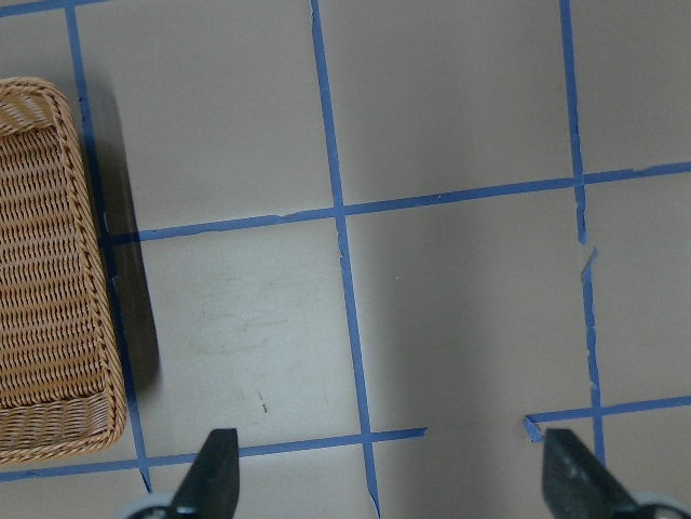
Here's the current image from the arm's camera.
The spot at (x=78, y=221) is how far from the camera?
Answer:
0.446 m or so.
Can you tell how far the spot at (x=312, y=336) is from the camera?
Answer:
0.516 m from the camera.
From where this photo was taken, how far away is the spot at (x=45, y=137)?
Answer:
Its depth is about 0.491 m.
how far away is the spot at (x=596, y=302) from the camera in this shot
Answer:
I'd estimate 0.508 m.
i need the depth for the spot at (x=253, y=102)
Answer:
Depth: 0.495 m.
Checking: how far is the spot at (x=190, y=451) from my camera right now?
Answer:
About 0.530 m.
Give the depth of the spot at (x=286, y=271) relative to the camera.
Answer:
It's roughly 0.510 m from the lens.
